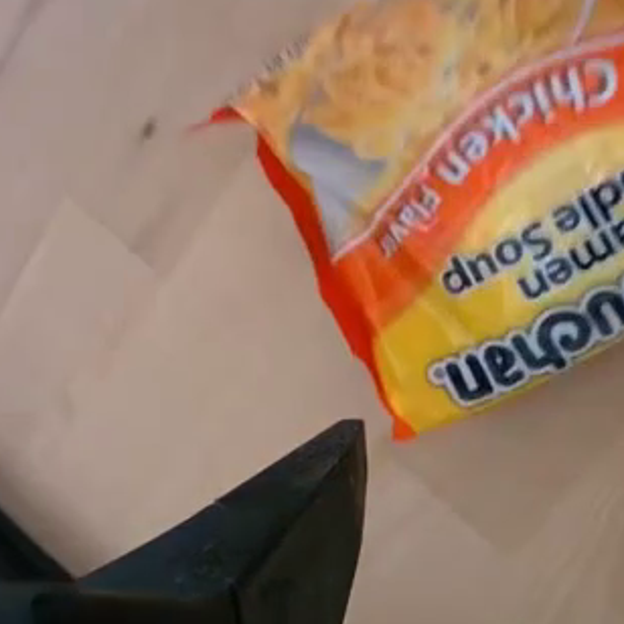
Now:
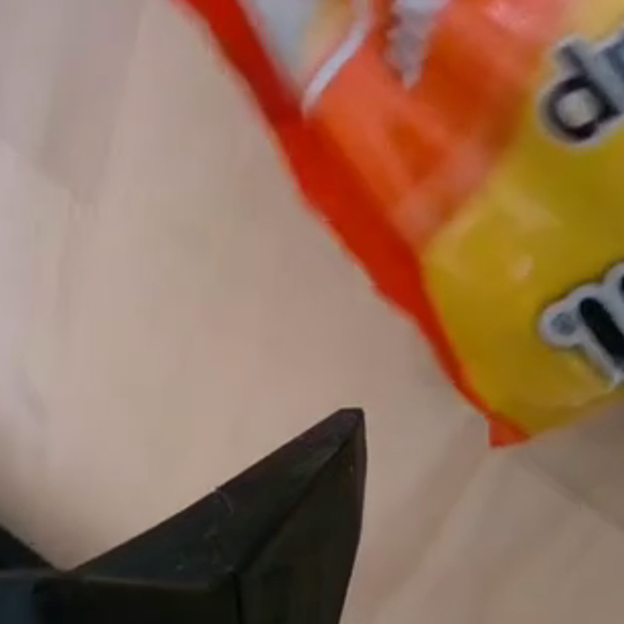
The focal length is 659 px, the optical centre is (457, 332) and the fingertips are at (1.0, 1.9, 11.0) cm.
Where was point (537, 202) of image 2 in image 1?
[433, 317]
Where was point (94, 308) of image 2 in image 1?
[145, 339]
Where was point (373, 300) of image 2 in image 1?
[341, 349]
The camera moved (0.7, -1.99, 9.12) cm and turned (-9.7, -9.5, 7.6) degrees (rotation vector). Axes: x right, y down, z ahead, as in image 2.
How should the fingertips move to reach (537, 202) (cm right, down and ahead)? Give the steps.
Match in image 1: (433, 317)
Lens distortion: too large to triangulate
Depth: about 6.6 cm
Right of the camera = (x - centre x) * depth / focal length = (537 - 457) * 6.6 / 659 = 0.8 cm
Down from the camera = (y - centre y) * depth / focal length = (202 - 332) * 6.6 / 659 = -1.3 cm
Offset = (right, down, depth) - fingertips = (0.8, -1.3, 6.6) - (1.0, 1.9, 11.0) = (-0.2, -3.2, -4.4) cm
Between the fingers? no
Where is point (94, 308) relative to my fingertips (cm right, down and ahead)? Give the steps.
Match in image 1: (145, 339)
Lens distortion: small
Corrected for the turn = (145, 339) rotated by (9.7, 9.5, -7.6) degrees = (264, 262)
Parallax in x = 264 - 94 = 170 px
Pixels from centre = 264 - 457 = -193 px
Depth = (focal length * move right - pixels from centre * move ahead) / parallax = (659 * 0.7 - (-193) * 9.12) / 170 = (461.3 - (-1760.16)) / 170 = 2221.46 / 170 = 13.1 cm
Right of the camera = (x - centre x) * depth / focal length = (94 - 457) * 13.1 / 659 = -7.2 cm
Down from the camera = (y - centre y) * depth / focal length = (308 - 332) * 13.1 / 659 = -0.5 cm
Offset = (right, down, depth) - fingertips = (-7.2, -0.5, 13.1) - (1.0, 1.9, 11.0) = (-8.2, -2.4, 2.1) cm
Between the fingers? no
